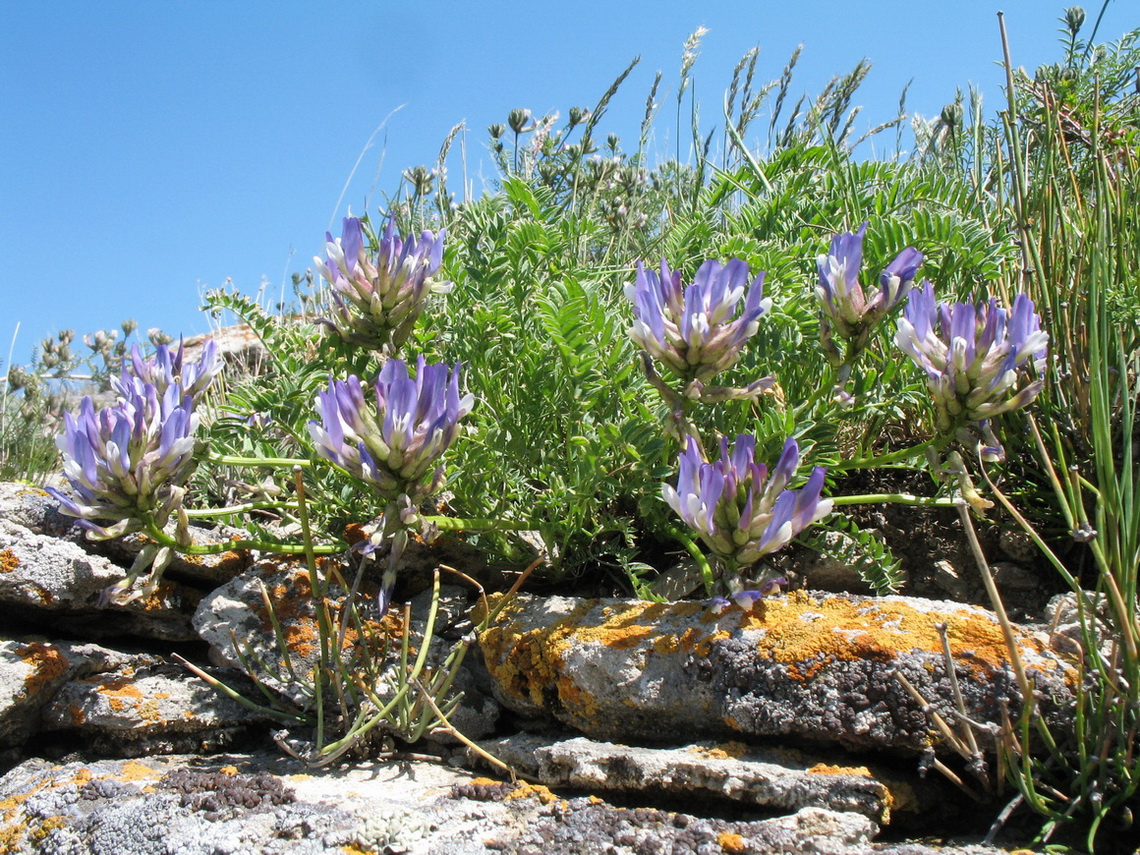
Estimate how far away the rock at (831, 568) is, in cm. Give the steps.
Opposite edges: (804, 586), (870, 586)
Real size ≈ 2.3 cm
Size in pixels = 870 - 804 = 66 px
Focal length ≈ 1250 px
Distance = focal length · real size / size in pixels = 1250 · 2.3 / 66 = 43.6 cm
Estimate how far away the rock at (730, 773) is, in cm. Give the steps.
Opposite edges: (480, 745), (926, 797)
Real size ≈ 11.9 cm
Size in pixels = √((926 - 480)² + (797 - 745)²) = 449 px
Distance = focal length · real size / size in pixels = 1250 · 11.9 / 449 = 33.1 cm
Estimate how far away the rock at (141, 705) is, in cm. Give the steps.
Opposite edges: (48, 728), (264, 715)
Real size ≈ 7.2 cm
Size in pixels = √((264 - 48)² + (728 - 715)²) = 216 px
Distance = focal length · real size / size in pixels = 1250 · 7.2 / 216 = 41.7 cm
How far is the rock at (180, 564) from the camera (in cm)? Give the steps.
Opposite edges: (100, 552), (250, 552)
Real size ≈ 5.7 cm
Size in pixels = 250 - 100 = 150 px
Distance = focal length · real size / size in pixels = 1250 · 5.7 / 150 = 47.5 cm
